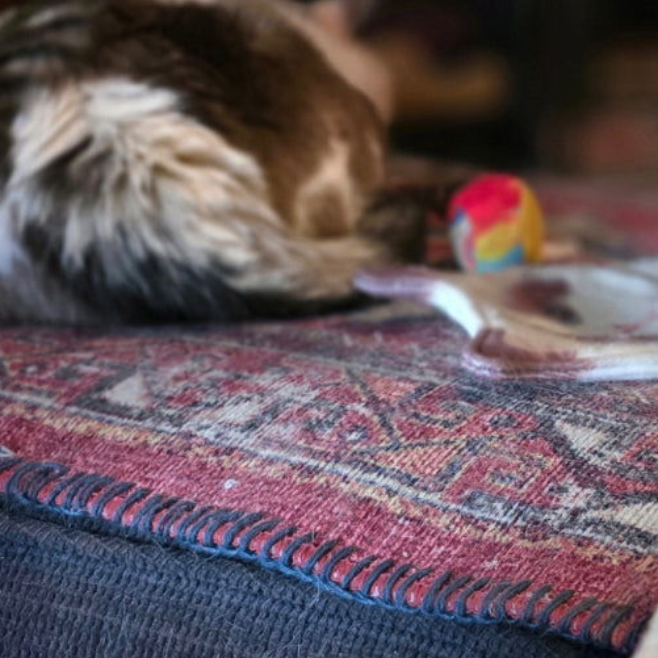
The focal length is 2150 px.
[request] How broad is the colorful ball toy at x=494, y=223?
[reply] 0.045 meters.
